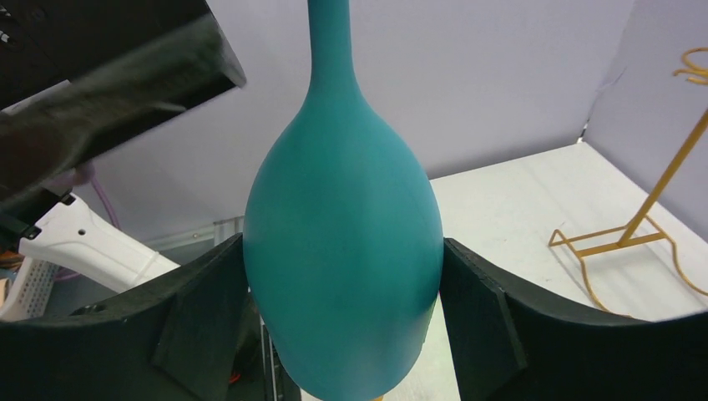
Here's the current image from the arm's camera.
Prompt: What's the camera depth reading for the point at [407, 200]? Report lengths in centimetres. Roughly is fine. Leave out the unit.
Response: 10

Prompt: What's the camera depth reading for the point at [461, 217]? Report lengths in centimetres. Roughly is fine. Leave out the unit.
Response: 70

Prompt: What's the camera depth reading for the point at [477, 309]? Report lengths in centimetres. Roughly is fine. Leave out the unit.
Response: 10

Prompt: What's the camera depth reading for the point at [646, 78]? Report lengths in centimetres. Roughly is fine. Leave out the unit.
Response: 64

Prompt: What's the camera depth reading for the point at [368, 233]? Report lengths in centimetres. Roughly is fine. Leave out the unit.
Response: 10

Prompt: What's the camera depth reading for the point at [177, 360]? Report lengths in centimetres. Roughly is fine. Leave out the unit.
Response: 8

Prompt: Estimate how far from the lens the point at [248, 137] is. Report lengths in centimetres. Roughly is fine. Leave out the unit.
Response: 63

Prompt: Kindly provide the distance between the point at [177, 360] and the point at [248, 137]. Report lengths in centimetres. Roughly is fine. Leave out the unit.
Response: 59

